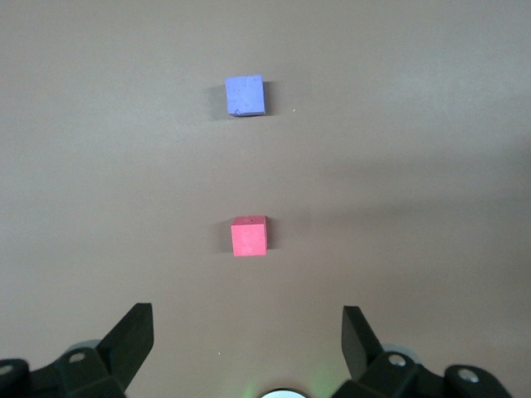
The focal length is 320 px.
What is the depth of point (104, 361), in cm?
11.2
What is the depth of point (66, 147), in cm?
61.4
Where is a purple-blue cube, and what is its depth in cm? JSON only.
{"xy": [246, 95], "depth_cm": 53.4}
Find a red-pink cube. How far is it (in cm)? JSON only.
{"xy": [249, 236], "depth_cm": 58.1}
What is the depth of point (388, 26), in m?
0.560
